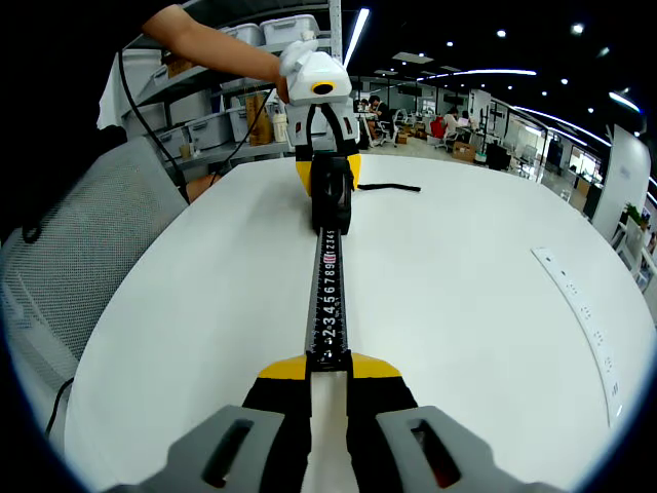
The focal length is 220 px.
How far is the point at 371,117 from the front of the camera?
3441mm

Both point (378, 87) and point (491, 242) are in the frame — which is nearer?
point (491, 242)

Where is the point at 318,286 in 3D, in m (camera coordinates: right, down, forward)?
(-0.011, 0.025, 0.168)

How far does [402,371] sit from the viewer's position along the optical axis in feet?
0.405

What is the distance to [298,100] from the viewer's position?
0.210 meters

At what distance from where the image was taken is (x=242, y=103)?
1.019m

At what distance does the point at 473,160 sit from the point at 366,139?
7.405ft

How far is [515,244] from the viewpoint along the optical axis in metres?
0.225

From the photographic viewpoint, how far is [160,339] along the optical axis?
135 millimetres

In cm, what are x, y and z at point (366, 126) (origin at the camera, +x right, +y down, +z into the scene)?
(63.3, -233.4, 348.4)

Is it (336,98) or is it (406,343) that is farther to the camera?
(336,98)

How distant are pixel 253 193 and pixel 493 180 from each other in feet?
1.960

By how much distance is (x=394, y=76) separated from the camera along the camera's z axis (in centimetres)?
432.2

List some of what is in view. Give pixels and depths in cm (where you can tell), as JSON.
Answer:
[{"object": "strip", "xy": [585, 319]}, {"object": "case", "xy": [331, 200], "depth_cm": 22.2}, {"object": "blade", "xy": [329, 292], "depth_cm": 16.3}]

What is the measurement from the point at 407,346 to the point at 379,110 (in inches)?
178.14

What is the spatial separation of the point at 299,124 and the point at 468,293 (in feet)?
0.908

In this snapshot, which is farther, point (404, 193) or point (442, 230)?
point (404, 193)

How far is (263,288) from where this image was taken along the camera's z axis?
18.6cm
